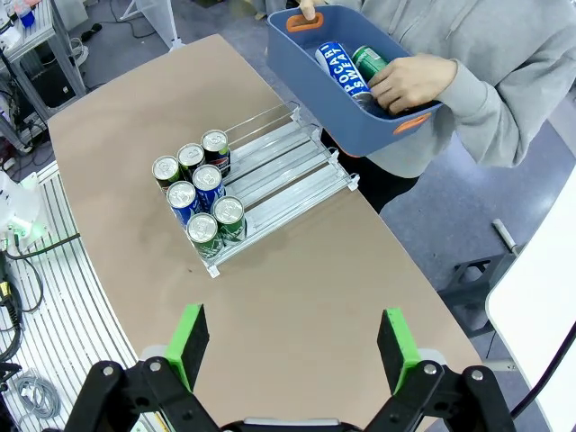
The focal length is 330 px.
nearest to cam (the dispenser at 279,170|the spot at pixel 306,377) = The spot at pixel 306,377.
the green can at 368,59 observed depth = 52.0 cm.
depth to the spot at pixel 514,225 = 180.1 cm.
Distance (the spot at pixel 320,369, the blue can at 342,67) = 56.0 cm.
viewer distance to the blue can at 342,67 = 50.6 cm.
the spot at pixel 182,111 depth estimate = 76.7 cm.
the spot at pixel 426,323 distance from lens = 63.4 cm.
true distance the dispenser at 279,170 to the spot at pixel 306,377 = 44.5 cm.
